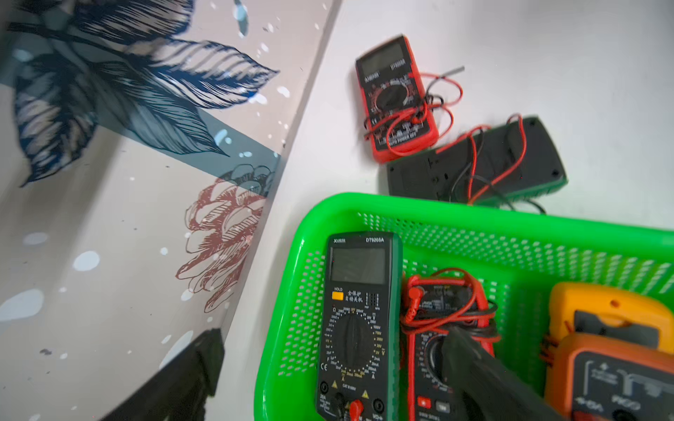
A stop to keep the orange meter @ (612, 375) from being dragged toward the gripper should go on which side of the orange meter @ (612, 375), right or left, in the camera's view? left
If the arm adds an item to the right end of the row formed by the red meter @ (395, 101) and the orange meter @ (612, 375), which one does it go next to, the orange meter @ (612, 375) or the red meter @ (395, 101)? the orange meter
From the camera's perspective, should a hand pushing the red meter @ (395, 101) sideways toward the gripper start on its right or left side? right
